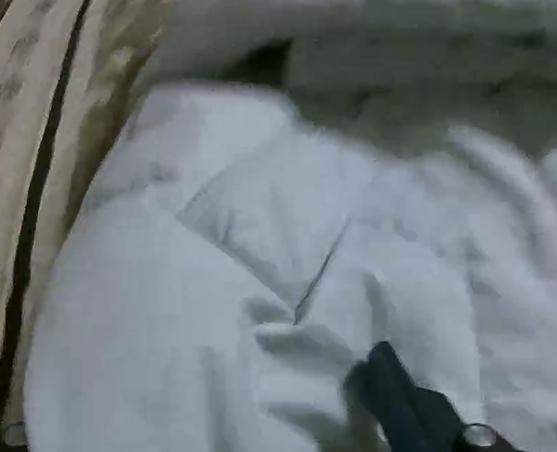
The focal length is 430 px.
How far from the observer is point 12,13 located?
0.574 m

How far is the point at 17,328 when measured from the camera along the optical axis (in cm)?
27.9

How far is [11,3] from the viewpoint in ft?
1.987

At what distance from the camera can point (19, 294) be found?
29.3 centimetres

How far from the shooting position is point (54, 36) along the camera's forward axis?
1.635 ft

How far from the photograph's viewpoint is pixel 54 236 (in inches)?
12.55

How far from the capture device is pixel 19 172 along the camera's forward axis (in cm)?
36.2
